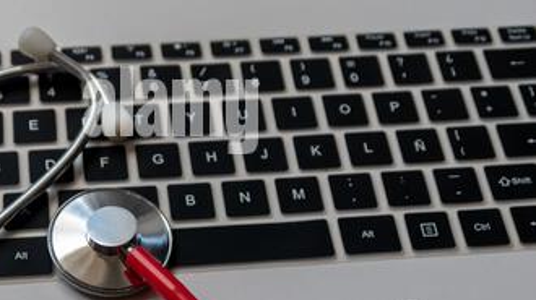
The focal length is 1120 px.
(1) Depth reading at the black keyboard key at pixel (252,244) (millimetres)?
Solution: 390
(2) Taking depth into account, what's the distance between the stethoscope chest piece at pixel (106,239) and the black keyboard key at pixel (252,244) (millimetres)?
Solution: 52
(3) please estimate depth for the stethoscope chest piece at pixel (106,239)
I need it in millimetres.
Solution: 378
